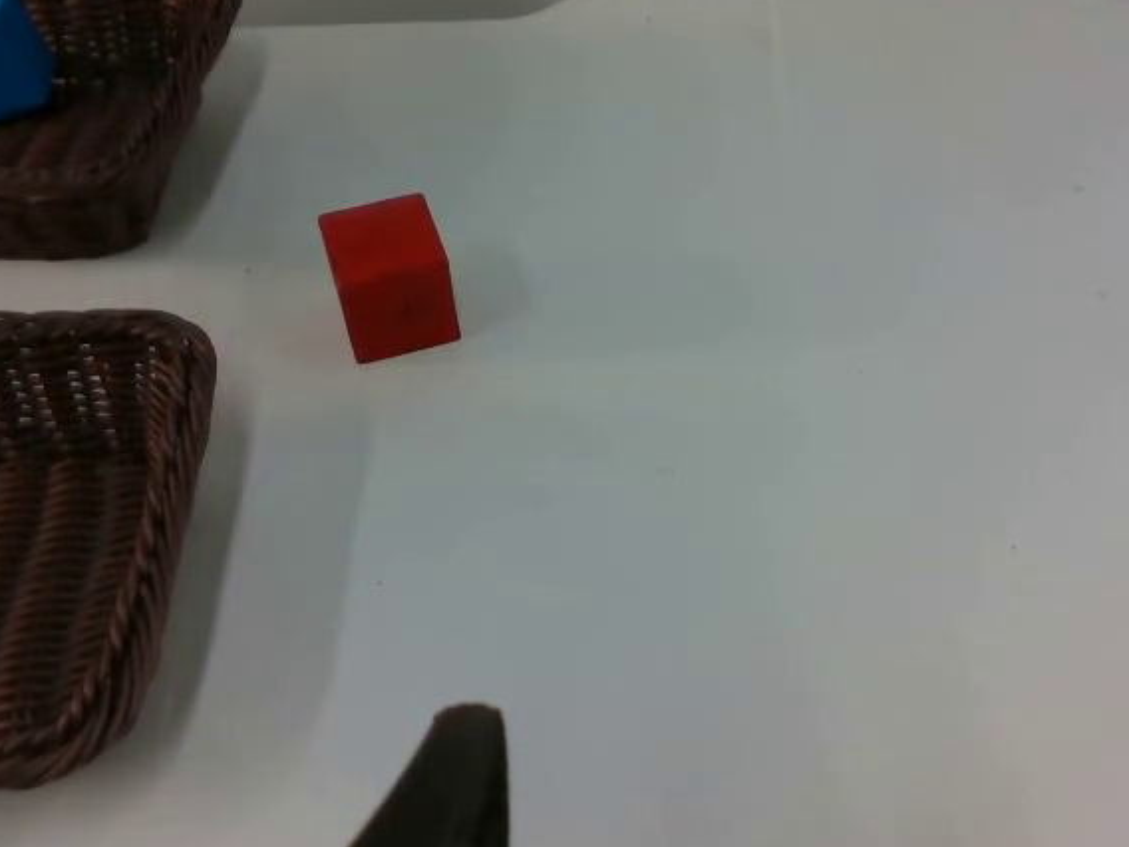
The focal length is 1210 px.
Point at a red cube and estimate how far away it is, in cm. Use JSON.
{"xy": [390, 267], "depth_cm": 51.4}
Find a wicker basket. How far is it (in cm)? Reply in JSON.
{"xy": [68, 420], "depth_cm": 49.5}
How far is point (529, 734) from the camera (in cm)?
42.4
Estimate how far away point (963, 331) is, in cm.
53.8
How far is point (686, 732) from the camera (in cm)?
42.1
